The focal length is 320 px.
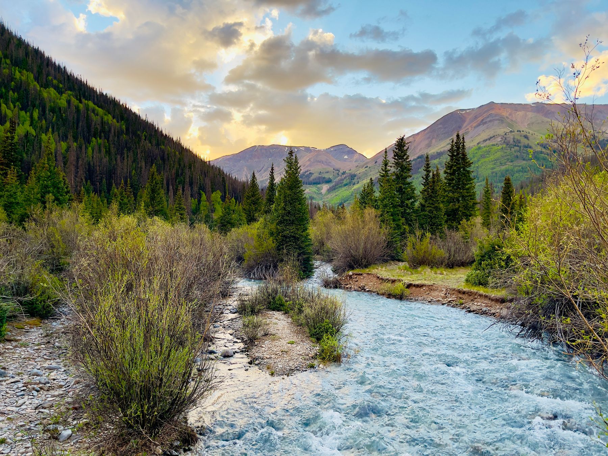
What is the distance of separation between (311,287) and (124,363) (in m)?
17.1

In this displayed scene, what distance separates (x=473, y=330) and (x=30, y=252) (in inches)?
715

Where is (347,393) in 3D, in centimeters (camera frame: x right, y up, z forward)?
(103, -394, 757)

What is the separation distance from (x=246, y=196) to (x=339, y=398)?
54304mm

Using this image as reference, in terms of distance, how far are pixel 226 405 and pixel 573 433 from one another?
6870 millimetres

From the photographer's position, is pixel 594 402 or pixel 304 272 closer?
pixel 594 402

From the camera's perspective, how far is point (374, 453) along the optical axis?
5625 millimetres

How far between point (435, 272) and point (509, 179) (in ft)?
107

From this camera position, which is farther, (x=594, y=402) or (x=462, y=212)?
(x=462, y=212)

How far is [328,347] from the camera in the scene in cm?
963

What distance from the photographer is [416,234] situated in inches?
1069

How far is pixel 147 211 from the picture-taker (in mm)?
54531

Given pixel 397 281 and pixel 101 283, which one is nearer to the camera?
pixel 101 283

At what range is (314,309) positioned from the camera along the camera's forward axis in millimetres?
11883

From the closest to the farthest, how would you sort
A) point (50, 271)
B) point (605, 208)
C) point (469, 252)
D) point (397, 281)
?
point (605, 208), point (50, 271), point (397, 281), point (469, 252)

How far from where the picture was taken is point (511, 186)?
4119 centimetres

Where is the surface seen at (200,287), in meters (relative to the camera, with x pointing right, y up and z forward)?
(-3.64, -2.09, 11.20)

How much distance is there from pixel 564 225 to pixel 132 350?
1107 centimetres

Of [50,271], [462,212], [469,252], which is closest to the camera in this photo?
[50,271]

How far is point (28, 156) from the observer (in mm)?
73875

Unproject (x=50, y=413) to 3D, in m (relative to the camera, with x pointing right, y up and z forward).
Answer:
(-4.30, -3.15, 5.40)

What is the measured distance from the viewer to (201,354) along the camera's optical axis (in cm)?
794

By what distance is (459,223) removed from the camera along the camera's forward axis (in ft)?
112
